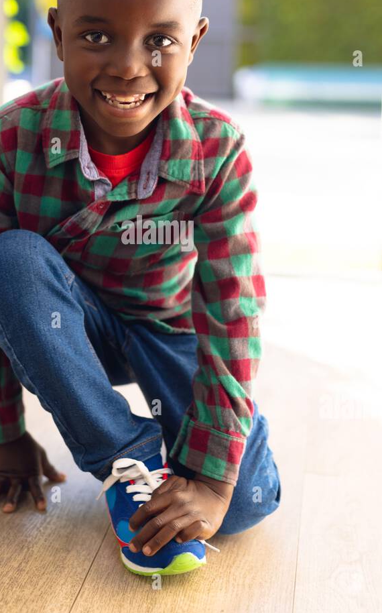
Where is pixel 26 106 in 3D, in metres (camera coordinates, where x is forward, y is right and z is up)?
(1.41, -0.23, 0.28)

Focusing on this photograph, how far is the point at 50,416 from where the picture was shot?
6.23ft

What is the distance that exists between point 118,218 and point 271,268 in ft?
5.67

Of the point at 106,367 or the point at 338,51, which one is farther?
the point at 338,51

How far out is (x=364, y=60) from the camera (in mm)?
11264

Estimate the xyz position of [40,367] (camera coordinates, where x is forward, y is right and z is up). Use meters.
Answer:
(1.34, -0.20, -0.08)

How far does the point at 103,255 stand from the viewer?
1476mm

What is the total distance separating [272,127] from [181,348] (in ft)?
19.2

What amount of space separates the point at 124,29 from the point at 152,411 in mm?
600

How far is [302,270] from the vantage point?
309cm

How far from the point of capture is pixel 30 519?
58.8 inches

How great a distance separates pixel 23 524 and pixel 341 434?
0.66 metres

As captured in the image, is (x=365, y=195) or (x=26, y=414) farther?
(x=365, y=195)

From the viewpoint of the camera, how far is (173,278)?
1553mm

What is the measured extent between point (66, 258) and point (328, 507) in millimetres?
556

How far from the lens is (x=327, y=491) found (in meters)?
1.65

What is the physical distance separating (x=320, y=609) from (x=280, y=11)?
982 centimetres

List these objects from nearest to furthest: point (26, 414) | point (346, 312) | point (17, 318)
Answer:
point (17, 318) → point (26, 414) → point (346, 312)

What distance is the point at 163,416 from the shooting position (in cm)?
156

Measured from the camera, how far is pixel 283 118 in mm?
7936

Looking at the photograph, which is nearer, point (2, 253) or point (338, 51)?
point (2, 253)

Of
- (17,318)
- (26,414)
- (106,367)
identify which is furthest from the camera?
(26,414)

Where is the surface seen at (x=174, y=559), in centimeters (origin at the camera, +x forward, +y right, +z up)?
(132, -2, -32)
